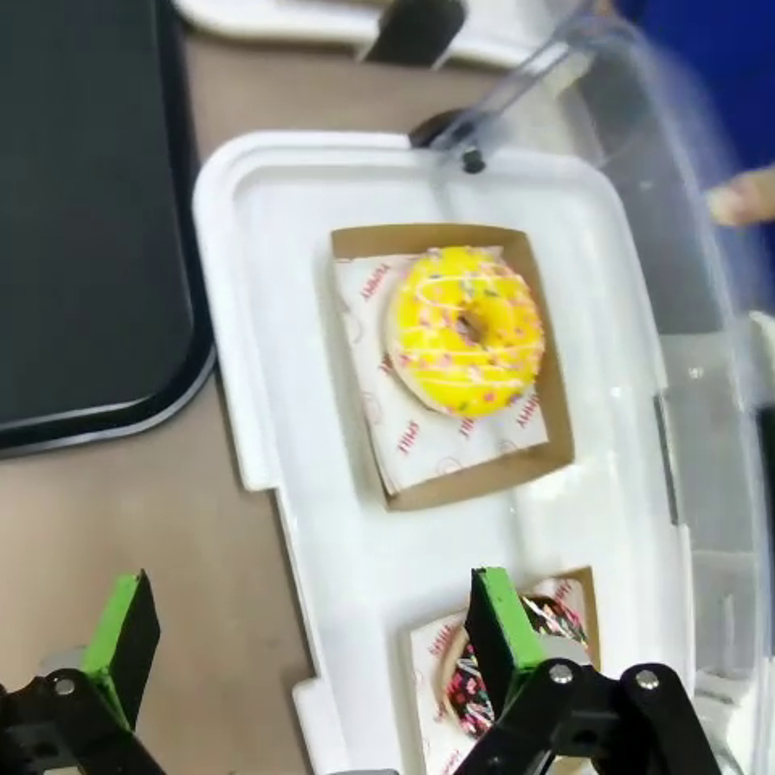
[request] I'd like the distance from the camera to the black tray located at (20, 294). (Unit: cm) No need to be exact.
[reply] Maybe 25 centimetres.
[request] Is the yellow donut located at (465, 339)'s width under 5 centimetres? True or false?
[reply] False
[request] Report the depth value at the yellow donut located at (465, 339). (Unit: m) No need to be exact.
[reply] Roughly 0.30 metres.
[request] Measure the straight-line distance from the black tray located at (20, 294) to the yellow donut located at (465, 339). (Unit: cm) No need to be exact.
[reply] Straight line: 23 centimetres.
